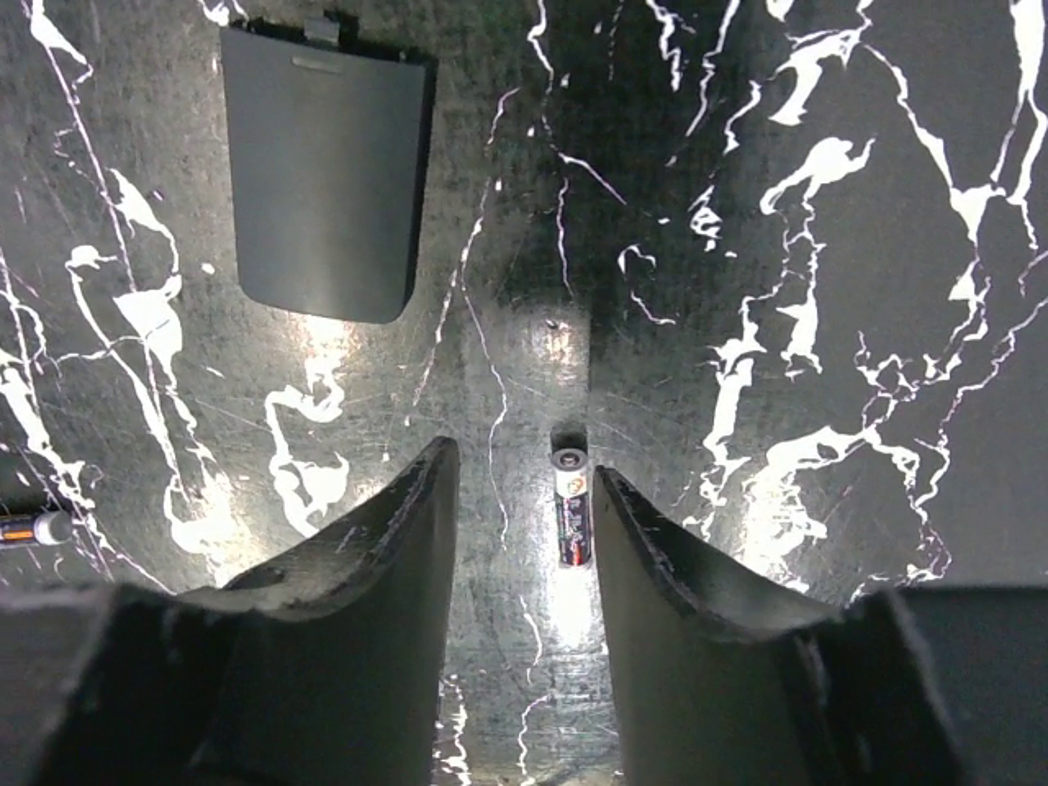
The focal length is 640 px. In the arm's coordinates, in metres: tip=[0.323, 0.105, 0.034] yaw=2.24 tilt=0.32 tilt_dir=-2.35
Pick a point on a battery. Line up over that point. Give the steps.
Battery: at (569, 462)
Where the gripper would land: (527, 419)
Error right in the picture ≈ 0.011 m
Error up in the picture ≈ -0.011 m
Picture right, in the arm's axes = (cos(yaw), sin(yaw)) = (cos(2.24), sin(2.24)) = (-0.620, 0.784)
Picture up, in the arm's axes = (-sin(yaw), cos(yaw)) = (-0.784, -0.620)
Move = error right × picture right + error up × picture up = 0.011 × (-0.620, 0.784) + (-0.011) × (-0.784, -0.620) = (0.002, 0.015) m
New position = tip + move = (0.323, 0.105) + (0.002, 0.015) = (0.325, 0.120) m
Distance to move = √(0.002² + 0.015²) = 0.015 m
Lined up already (within 0.02 m)? 0.015 < 0.02, so yes
